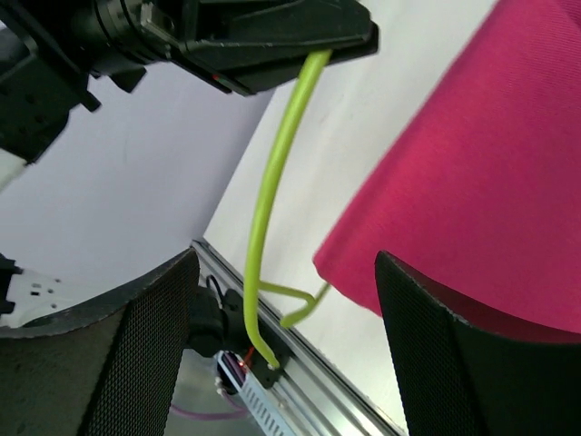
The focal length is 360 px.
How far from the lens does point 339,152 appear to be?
568mm

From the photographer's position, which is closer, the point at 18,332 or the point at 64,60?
the point at 18,332

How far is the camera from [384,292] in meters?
0.137

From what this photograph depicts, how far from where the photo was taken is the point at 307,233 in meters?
0.561

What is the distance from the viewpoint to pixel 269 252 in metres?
0.611

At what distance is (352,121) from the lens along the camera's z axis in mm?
568

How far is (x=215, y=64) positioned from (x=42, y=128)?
14.3 cm

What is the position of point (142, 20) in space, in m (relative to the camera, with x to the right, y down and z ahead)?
(-0.068, -0.089, 0.160)

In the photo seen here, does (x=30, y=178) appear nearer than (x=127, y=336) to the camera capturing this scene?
No

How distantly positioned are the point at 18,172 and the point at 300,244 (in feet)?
1.252

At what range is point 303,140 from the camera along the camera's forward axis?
64.1 cm

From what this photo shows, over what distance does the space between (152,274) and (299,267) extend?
1.453 ft

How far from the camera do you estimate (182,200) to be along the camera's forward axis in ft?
2.570

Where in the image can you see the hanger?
[273, 182]

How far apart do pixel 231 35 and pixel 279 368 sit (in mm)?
452

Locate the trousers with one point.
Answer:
(472, 182)

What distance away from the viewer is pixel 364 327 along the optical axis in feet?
1.442

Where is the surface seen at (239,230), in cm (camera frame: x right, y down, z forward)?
(-10.3, 2.5, 69.4)
